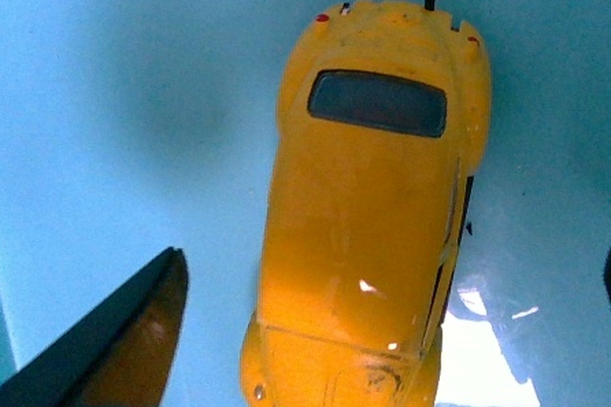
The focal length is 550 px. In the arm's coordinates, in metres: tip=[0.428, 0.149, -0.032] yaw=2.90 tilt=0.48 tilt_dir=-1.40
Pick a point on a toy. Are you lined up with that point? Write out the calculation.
Toy: pixel (385, 88)
Going straight down, the gripper lands at: (385, 251)
Error right in the image ~ -0.001 m
Error up in the image ~ 0.031 m
Image right, in the arm's axes = (cos(yaw), sin(yaw)) = (cos(2.90), sin(2.90)) = (-0.971, 0.239)
Image up, in the arm's axes = (-sin(yaw), cos(yaw)) = (-0.239, -0.971)
Move = error right * image right + error up * image up = -0.001 * (-0.971, 0.239) + 0.031 * (-0.239, -0.971) = (-0.006, -0.030) m
Goal = tip + move = (0.428, 0.149) + (-0.006, -0.030) = (0.422, 0.119) m
Length of the move = sqrt((-0.006)**2 + (-0.030)**2) = 0.031 m
Lined up (within 0.02 m)? 0.031 >= 0.02, so no
